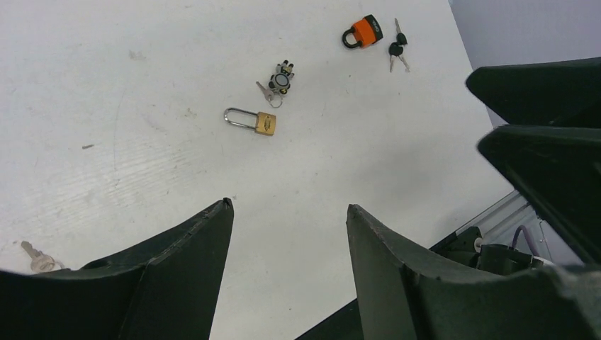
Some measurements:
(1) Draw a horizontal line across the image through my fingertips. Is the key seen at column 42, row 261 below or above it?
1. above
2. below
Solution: 2
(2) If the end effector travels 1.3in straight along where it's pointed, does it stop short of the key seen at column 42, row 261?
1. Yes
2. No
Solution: 1
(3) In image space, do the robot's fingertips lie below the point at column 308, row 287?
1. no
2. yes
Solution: 1
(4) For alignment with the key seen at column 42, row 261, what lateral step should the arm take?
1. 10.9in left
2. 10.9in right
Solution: 1
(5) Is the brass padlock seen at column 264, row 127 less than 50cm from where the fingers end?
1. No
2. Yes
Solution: 2
